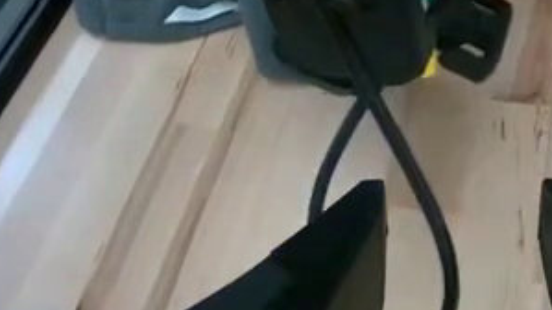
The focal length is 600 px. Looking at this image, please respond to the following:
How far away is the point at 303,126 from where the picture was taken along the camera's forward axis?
1.336 feet

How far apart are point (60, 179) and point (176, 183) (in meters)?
0.089

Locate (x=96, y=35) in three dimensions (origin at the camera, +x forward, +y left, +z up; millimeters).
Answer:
(511, 141, 97)

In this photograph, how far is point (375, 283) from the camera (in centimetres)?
9.0

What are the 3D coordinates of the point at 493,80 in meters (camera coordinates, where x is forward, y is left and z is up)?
(0.378, -0.145, 0.049)

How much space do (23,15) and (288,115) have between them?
0.255 meters

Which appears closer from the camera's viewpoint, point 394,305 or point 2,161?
point 394,305

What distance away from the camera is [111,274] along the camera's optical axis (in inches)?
15.77

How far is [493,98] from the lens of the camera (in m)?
0.372

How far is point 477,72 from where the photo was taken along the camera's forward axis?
318 mm

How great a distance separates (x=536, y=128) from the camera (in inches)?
13.89

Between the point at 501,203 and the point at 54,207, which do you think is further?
the point at 54,207

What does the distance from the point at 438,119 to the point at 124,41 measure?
0.262 metres

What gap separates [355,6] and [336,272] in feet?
0.461

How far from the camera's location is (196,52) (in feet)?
1.538

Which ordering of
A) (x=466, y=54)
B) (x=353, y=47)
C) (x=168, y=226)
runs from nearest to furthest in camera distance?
(x=353, y=47) < (x=466, y=54) < (x=168, y=226)

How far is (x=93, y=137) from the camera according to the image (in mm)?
460
